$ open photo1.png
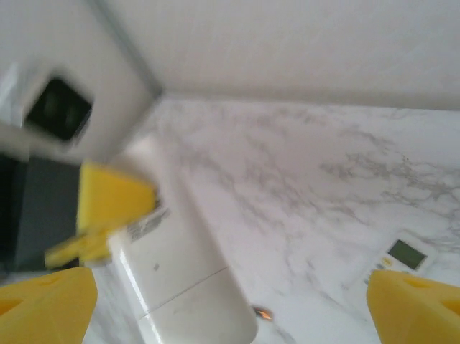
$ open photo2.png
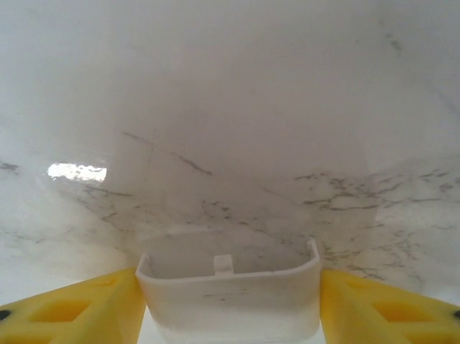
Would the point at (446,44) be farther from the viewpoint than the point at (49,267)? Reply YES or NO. NO.
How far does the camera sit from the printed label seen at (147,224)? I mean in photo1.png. The printed label seen at (147,224) is at a depth of 6.0 inches.
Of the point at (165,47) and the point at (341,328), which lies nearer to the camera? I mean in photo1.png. Of the point at (341,328) and the point at (165,47), the one nearer the lens is the point at (341,328).
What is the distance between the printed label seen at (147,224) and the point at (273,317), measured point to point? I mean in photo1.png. distance from the printed label seen at (147,224) to the point at (273,317) is roughly 12.9 inches
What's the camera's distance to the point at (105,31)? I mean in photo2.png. The camera sees the point at (105,31) at a depth of 2.5 inches.
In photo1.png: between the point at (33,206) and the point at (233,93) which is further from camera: Of the point at (33,206) and the point at (233,93), the more remote from the camera is the point at (233,93).
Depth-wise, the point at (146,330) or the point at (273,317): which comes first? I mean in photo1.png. Comparing how far the point at (146,330) and the point at (273,317) are from the camera, the nearer is the point at (146,330).
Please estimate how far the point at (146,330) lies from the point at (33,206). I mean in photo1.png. In the real scene, the point at (146,330) and the point at (33,206) are separated by 3.3 inches, point to point.
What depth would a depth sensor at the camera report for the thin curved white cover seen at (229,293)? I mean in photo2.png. The distance between the camera and the thin curved white cover seen at (229,293) comes out to 3.1 inches.
